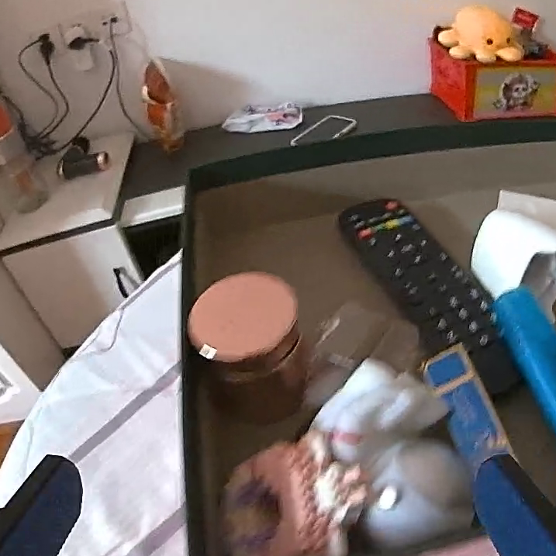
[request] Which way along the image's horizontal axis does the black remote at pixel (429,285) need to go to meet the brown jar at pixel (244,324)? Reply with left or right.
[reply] Left
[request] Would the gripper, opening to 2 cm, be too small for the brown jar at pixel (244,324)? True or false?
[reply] True
